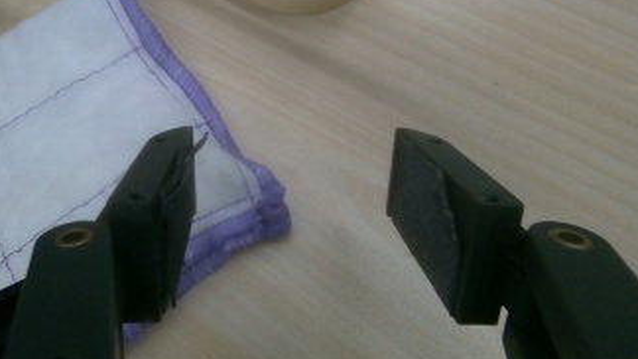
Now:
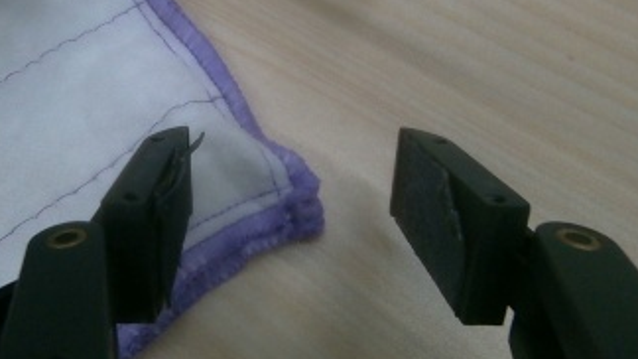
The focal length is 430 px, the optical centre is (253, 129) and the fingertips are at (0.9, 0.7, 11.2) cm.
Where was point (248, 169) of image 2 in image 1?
[226, 180]
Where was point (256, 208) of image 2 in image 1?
[234, 212]
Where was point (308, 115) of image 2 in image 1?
[278, 136]
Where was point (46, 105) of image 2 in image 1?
[61, 133]
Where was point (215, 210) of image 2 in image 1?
[200, 214]
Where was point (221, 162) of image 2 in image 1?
[204, 175]
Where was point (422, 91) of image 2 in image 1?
[373, 115]
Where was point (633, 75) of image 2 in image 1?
[546, 97]
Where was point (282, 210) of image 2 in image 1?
[254, 213]
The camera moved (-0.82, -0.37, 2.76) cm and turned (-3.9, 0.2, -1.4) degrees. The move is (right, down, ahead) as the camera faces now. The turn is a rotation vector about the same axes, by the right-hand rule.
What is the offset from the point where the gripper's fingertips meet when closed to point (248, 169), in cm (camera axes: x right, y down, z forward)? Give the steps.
In image 1: (226, 180)
Lens distortion: small
Corrected for the turn = (226, 180) rotated by (3.9, -0.2, 1.4) degrees = (224, 150)
Shift in x = 224 - 248 = -24 px
Pixels from centre = 224 - 253 = -29 px
Depth = (focal length × move right - pixels from centre × move ahead) / shift = (430 × (-0.82) - (-29) × 2.76) / (-24) = (-352.6 - (-80.04)) / (-24) = -272.56 / (-24) = 11.4 cm
Right of the camera = (x - centre x) × depth / focal length = (248 - 253) × 11.4 / 430 = -0.1 cm
Down from the camera = (y - centre y) × depth / focal length = (169 - 129) × 11.4 / 430 = 1.1 cm
Offset = (right, down, depth) - fingertips = (-0.1, 1.1, 11.4) - (0.9, 0.7, 11.2) = (-1.0, 0.4, 0.2) cm
Would closing now pinch that exact spot? yes
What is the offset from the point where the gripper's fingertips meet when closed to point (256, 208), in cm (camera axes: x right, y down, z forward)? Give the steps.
In image 1: (234, 212)
Lens distortion: small
Corrected for the turn = (234, 212) rotated by (3.9, -0.2, 1.4) degrees = (231, 182)
Shift in y = 182 - 208 = -26 px
Pixels from centre = 182 - 129 = 53 px
Depth = (focal length × move down - pixels from centre × move ahead) / shift = (430 × (-0.37) - 53 × 2.76) / (-26) = (-159.1 - 146.28) / (-26) = -305.38 / (-26) = 11.7 cm
Right of the camera = (x - centre x) × depth / focal length = (256 - 253) × 11.7 / 430 = 0.1 cm
Down from the camera = (y - centre y) × depth / focal length = (208 - 129) × 11.7 / 430 = 2.1 cm
Offset = (right, down, depth) - fingertips = (0.1, 2.1, 11.7) - (0.9, 0.7, 11.2) = (-0.8, 1.4, 0.5) cm
Would closing now pinch that exact spot? maybe
